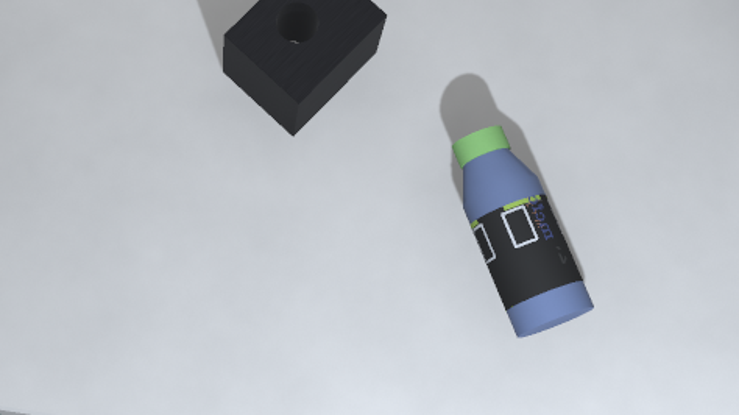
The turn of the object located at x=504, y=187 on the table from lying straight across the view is 69°.
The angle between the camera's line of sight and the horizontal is 76°.
